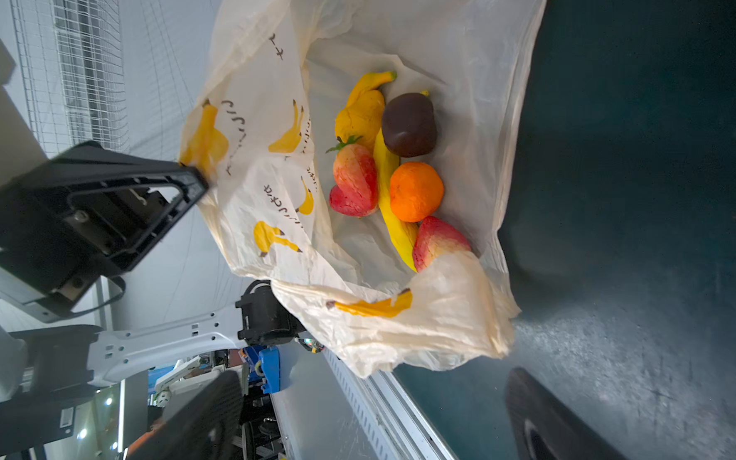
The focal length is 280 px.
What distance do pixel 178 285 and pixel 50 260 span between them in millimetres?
636

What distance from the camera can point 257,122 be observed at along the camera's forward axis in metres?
0.18

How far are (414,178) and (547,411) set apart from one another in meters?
0.22

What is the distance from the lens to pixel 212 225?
0.18m

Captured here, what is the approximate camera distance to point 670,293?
15.3 cm

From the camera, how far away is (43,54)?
0.47 m

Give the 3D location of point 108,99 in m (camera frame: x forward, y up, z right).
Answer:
(0.525, 0.232, -0.490)

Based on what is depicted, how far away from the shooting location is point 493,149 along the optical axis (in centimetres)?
22.8

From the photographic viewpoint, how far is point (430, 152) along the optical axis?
0.952 feet

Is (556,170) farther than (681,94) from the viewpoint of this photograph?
Yes

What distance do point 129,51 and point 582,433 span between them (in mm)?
764

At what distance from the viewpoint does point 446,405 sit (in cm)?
28.8

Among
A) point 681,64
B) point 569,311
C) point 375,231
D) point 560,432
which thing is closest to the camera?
point 560,432

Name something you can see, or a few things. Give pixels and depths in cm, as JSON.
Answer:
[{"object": "banana", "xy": [393, 226], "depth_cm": 30.1}]

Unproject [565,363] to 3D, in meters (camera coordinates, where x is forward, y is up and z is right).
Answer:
(0.196, -0.087, 0.138)

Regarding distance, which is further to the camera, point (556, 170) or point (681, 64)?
point (556, 170)

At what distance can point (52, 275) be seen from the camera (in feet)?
0.54

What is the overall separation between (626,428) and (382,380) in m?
0.27
